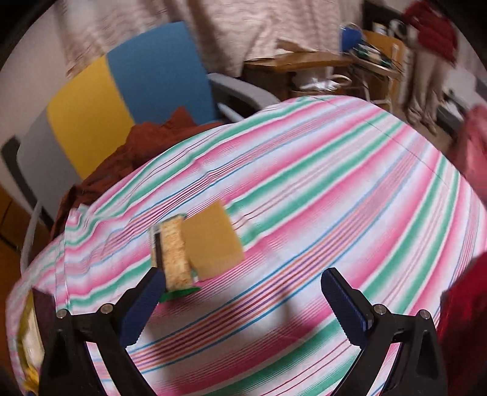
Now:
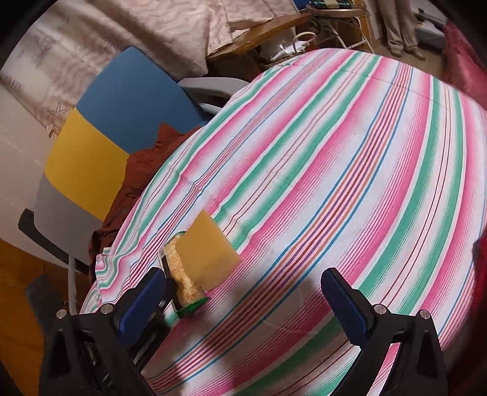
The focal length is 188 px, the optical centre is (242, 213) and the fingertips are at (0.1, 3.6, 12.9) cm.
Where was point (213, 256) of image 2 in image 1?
[221, 247]
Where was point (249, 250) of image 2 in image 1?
[255, 250]
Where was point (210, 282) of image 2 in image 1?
[209, 272]
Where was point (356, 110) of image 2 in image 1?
[373, 161]
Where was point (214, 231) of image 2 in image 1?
[226, 224]
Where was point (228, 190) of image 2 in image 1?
[243, 190]
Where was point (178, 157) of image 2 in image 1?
[196, 143]
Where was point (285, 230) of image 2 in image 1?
[293, 242]
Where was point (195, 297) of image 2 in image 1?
[186, 283]
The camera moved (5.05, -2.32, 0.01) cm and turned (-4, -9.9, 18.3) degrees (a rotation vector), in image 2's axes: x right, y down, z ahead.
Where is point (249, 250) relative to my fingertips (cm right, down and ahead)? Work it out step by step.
Match in image 1: (255, 250)
Lens distortion: small
Corrected for the turn = (255, 250) rotated by (4, 9.9, -18.3) degrees = (297, 226)
Shift in x = 297 − 249 = 48 px
Pixels from centre = 297 − 242 = 55 px
Depth = (focal length × move right − pixels from centre × move ahead) ÷ shift = (188 × 5.05 − 55 × 0.01) ÷ 48 = (949.4 − 0.55) ÷ 48 = 948.85 ÷ 48 = 19.8 cm
Right of the camera = (x − centre x) × depth ÷ focal length = (249 − 242) × 19.8 ÷ 188 = 0.7 cm
Down from the camera = (y − centre y) × depth ÷ focal length = (250 − 213) × 19.8 ÷ 188 = 3.9 cm
Offset = (right, down, depth) − fingertips = (0.7, 3.9, 19.8) − (0.1, 3.6, 12.9) = (0.6, 0.3, 6.9) cm
Between the fingers? no
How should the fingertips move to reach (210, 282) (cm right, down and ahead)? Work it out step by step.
Match in image 1: (209, 272)
Lens distortion: small
Corrected for the turn = (209, 272) rotated by (4, 9.9, -18.3) degrees = (259, 260)
Shift in x = 259 − 210 = 49 px
Pixels from centre = 259 − 242 = 17 px
Depth = (focal length × move right − pixels from centre × move ahead) ÷ shift = (188 × 5.05 − 17 × 0.01) ÷ 49 = (949.4 − 0.17) ÷ 49 = 949.23 ÷ 49 = 19.4 cm
Right of the camera ≈ -3.5 cm
Down from the camera ≈ 7.5 cm
Offset = (right, down, depth) − fingertips = (-3.5, 7.5, 19.4) − (0.1, 3.6, 12.9) = (-3.6, 3.9, 6.5) cm
Between the fingers? no
